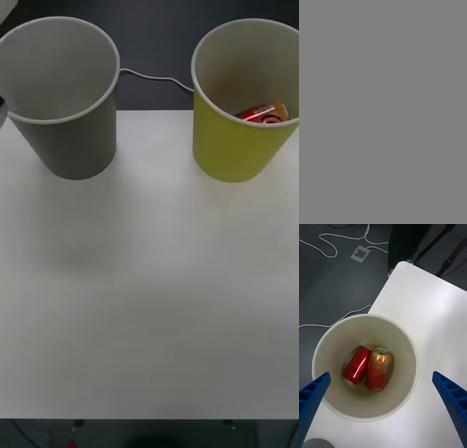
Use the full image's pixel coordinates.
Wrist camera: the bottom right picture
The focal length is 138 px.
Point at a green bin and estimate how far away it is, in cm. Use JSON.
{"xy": [365, 367], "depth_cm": 42.2}
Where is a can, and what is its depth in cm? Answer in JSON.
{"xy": [378, 368], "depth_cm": 38.9}
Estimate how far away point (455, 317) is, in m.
0.613
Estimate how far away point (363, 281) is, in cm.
152.2
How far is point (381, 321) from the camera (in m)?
0.311
